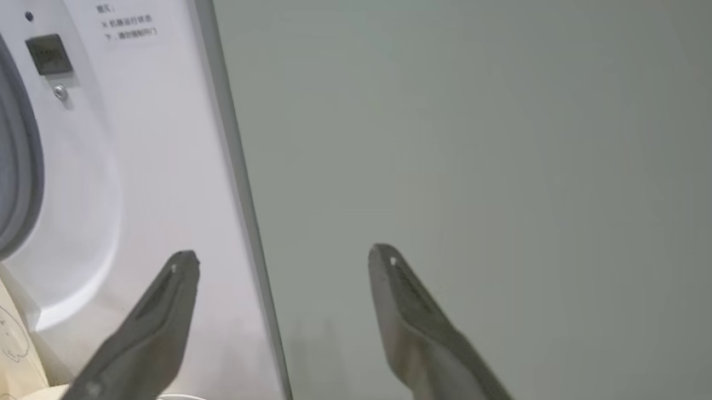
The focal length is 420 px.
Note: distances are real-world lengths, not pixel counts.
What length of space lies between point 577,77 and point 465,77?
5.4cm

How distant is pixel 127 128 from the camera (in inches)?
8.93

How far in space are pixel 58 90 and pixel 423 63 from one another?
214 mm

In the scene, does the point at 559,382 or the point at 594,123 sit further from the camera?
the point at 559,382

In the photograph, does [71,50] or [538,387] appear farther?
[538,387]

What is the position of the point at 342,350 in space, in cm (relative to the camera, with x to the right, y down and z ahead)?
(-1.2, 12.4, 34.6)

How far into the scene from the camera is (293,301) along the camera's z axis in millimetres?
312

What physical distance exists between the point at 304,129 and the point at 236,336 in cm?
20.1

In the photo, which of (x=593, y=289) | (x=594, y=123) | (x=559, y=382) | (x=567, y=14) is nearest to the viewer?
(x=567, y=14)

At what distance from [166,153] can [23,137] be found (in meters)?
0.110

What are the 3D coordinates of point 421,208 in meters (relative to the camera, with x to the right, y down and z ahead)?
(0.038, 0.005, 0.265)

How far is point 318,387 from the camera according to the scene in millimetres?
379

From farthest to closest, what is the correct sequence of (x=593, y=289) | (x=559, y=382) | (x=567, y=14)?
(x=559, y=382), (x=593, y=289), (x=567, y=14)

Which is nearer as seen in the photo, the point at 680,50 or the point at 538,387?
the point at 680,50

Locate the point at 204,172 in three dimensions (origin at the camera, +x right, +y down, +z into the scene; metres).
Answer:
(-0.093, -0.017, 0.245)

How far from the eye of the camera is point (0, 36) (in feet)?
0.701

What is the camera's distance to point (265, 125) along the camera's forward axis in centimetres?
22.9

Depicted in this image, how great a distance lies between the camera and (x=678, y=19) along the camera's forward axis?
0.689 feet

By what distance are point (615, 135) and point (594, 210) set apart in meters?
0.049

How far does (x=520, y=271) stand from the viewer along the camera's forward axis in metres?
0.298

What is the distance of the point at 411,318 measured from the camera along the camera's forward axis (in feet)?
0.275

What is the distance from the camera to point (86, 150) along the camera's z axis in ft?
0.831

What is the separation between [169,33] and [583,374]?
0.395 meters
